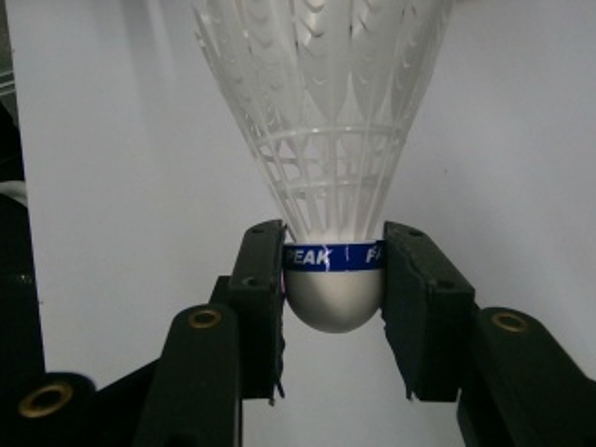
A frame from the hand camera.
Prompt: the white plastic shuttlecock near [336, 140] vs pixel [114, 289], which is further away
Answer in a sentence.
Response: Of the white plastic shuttlecock near [336, 140] and pixel [114, 289], the more remote from the camera is pixel [114, 289].

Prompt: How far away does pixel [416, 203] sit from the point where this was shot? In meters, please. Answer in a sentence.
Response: Pixel [416, 203] lies at roughly 0.244 meters from the camera.

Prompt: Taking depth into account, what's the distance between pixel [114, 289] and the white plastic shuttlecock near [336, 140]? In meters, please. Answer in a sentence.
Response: As the crow flies, pixel [114, 289] to the white plastic shuttlecock near [336, 140] is 0.205 meters.

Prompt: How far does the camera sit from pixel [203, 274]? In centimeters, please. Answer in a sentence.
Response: From the viewpoint of this photo, pixel [203, 274] is 23.9 centimeters away.

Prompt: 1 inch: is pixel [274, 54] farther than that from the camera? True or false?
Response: true

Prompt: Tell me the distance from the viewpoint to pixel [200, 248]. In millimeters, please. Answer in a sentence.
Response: Pixel [200, 248] lies at roughly 245 millimeters from the camera.

